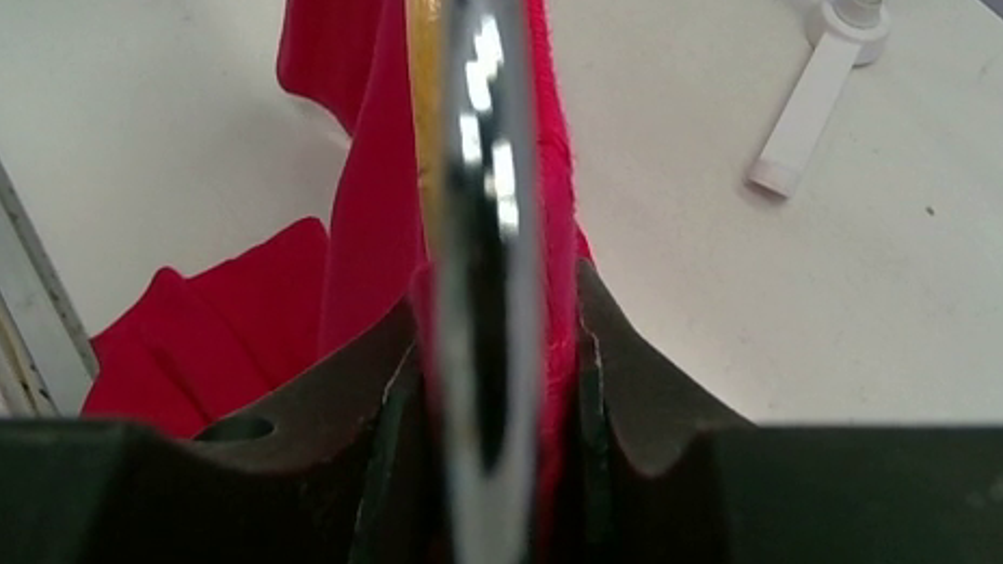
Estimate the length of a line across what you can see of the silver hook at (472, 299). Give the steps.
Physical size ≈ 1.2 cm
Edges: (435, 299), (541, 299)
Size in pixels = 541 - 435 = 106 px
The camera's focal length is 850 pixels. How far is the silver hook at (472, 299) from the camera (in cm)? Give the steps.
Depth = focal length × physical size / size in pixels = 850 × 1.2 / 106 = 9.6 cm
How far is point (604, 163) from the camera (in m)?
0.550
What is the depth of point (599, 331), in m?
0.106
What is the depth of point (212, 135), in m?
0.509
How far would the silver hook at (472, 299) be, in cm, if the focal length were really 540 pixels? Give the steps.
Depth = focal length × physical size / size in pixels = 540 × 1.2 / 106 = 6.1 cm
